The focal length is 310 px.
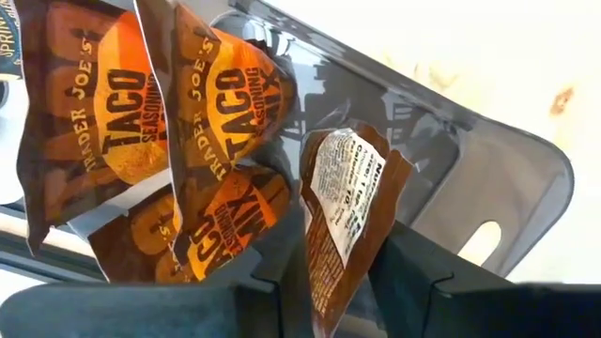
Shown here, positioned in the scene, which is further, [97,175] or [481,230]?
[481,230]

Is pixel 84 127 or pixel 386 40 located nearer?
pixel 84 127

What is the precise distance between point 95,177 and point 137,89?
1.58 inches

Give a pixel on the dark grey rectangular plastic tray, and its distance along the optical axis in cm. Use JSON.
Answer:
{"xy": [488, 178], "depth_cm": 19.8}

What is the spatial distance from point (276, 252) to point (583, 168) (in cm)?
21.1

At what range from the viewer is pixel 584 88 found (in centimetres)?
17.5

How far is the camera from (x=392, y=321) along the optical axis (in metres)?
0.08

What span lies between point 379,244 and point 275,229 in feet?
0.09

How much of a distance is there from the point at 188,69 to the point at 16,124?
8.30 inches

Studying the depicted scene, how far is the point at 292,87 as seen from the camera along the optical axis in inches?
7.39

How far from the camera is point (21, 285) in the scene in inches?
10.71

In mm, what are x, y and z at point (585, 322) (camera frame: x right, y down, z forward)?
(32, 17, 35)

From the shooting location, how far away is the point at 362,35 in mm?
179

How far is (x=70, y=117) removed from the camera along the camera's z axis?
105mm

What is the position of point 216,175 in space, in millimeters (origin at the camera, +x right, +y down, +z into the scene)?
(-31, 1, 111)

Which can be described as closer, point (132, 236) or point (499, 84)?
point (132, 236)

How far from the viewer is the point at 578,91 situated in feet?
0.58

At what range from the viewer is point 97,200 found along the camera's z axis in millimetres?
124
